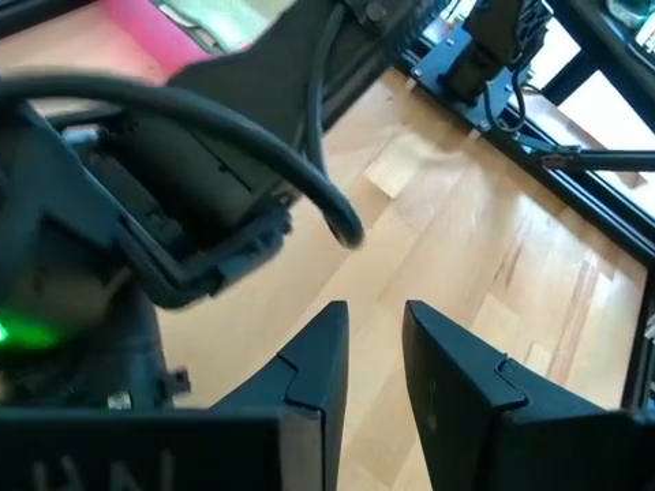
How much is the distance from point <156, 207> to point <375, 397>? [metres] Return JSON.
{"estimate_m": 0.284}
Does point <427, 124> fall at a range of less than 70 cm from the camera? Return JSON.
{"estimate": true}
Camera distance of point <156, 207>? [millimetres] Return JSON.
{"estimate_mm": 157}
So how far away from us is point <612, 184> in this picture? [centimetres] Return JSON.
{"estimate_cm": 60.5}
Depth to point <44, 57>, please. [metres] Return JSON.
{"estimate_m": 0.421}
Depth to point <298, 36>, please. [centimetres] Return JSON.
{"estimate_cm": 17.7}
